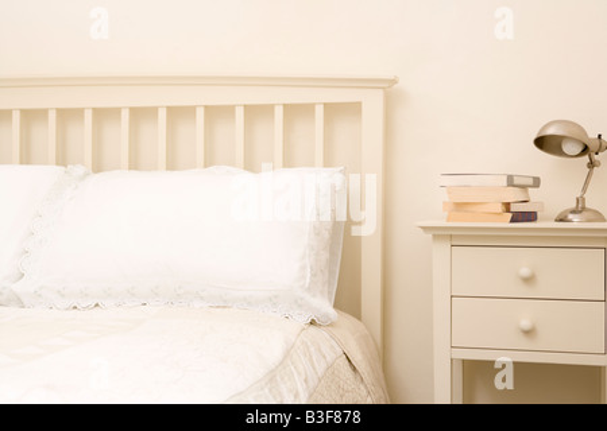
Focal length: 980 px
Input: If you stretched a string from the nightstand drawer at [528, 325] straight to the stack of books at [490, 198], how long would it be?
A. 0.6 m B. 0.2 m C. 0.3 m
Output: C.
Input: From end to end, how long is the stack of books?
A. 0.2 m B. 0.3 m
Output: A.
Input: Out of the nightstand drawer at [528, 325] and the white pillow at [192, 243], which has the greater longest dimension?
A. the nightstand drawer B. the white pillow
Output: B.
